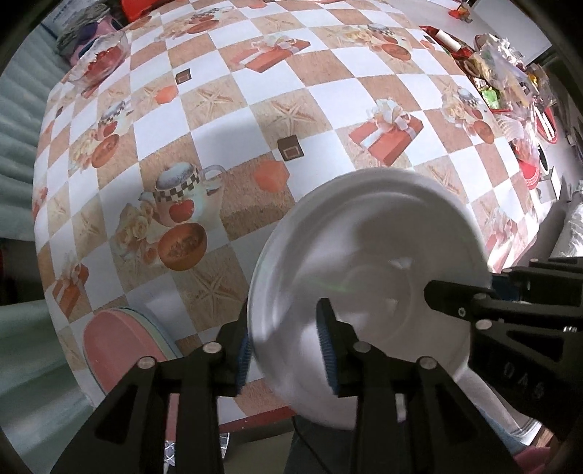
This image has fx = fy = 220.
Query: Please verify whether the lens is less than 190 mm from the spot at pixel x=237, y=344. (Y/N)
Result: Y.
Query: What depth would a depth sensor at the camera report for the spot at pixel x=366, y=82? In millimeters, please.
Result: Close to 201 mm.
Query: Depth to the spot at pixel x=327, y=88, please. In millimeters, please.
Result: Roughly 199 mm from the viewpoint.
